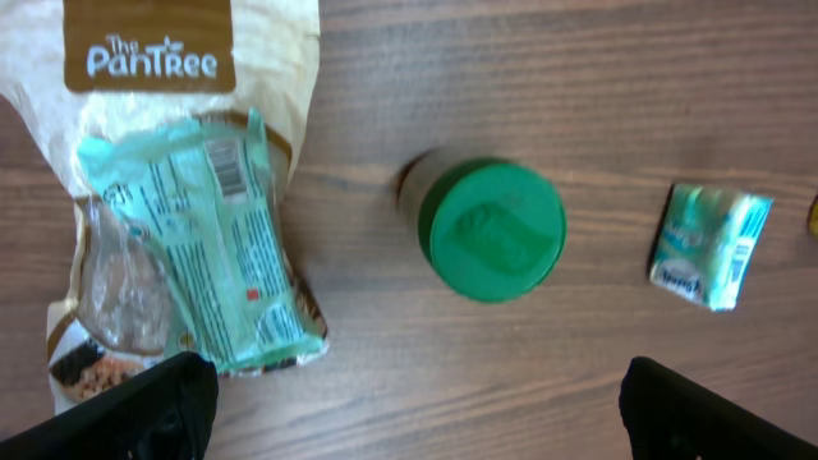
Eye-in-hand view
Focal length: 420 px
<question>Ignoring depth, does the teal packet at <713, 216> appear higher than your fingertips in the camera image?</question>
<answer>Yes.</answer>
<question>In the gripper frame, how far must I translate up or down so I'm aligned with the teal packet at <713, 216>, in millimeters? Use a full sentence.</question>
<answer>The gripper's vertical error to the teal packet at <713, 216>, expressed in its own frame, is 36 mm down.</answer>
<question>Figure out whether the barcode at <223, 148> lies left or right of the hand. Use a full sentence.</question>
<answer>With respect to the fingers, the barcode at <223, 148> is located on the left.</answer>
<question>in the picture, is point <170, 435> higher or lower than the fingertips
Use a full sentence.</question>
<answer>Point <170, 435> is lower in the picture.</answer>
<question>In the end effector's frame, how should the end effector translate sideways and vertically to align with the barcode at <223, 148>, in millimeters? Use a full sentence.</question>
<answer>The sideways and vertical offset from the gripper's axis to the barcode at <223, 148> is 82 mm to the left and 25 mm up.</answer>
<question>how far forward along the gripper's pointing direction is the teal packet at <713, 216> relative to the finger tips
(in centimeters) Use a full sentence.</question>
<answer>Moving straight along its axis, the tool tip reaches the level of the teal packet at <713, 216> after 17 cm.</answer>
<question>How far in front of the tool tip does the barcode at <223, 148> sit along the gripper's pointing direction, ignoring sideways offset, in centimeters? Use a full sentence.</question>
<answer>The approach depth from the fingertips to the barcode at <223, 148> is about 11 cm.</answer>
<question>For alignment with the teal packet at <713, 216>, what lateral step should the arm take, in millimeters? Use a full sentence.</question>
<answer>Compared with the fingertips, the teal packet at <713, 216> sits off to the side by 195 mm to the right.</answer>
